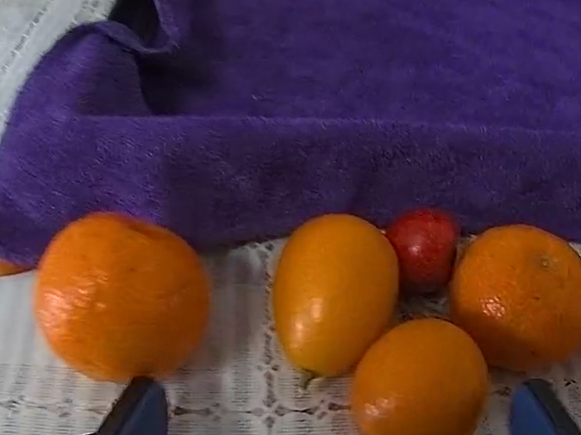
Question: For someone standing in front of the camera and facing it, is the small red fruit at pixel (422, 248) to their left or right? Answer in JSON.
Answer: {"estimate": "left"}

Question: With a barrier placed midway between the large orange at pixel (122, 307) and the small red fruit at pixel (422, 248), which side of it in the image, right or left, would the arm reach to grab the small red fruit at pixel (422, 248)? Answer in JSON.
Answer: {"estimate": "right"}

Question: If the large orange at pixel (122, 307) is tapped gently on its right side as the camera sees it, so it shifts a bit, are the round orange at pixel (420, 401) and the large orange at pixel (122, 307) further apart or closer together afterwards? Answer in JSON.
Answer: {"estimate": "further apart"}

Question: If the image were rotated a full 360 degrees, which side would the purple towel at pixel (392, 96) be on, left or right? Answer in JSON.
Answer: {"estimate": "right"}

